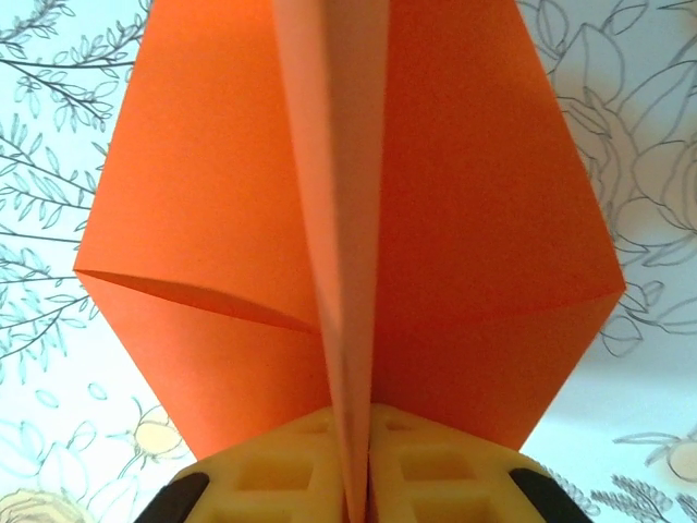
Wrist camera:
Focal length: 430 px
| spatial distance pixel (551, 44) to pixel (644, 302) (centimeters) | 6.4 |
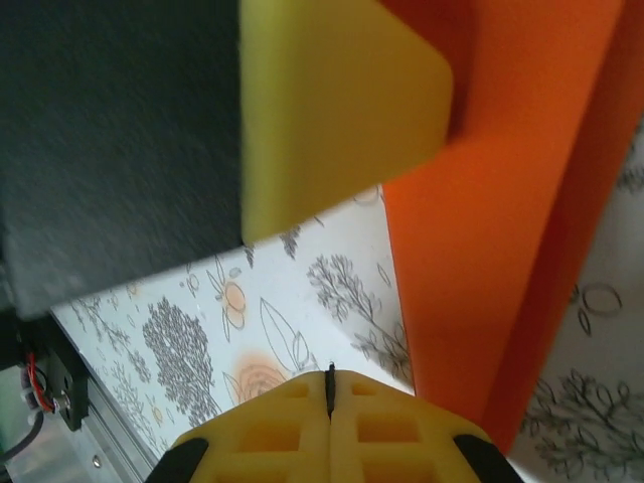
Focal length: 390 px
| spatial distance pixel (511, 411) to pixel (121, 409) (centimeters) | 24.4 |
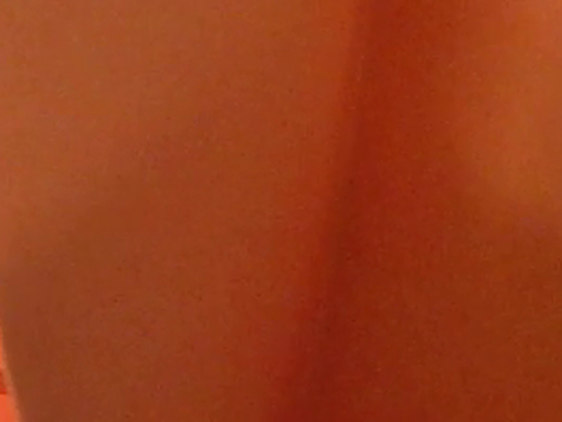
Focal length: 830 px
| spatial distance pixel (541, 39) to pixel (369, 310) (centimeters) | 3.1 |
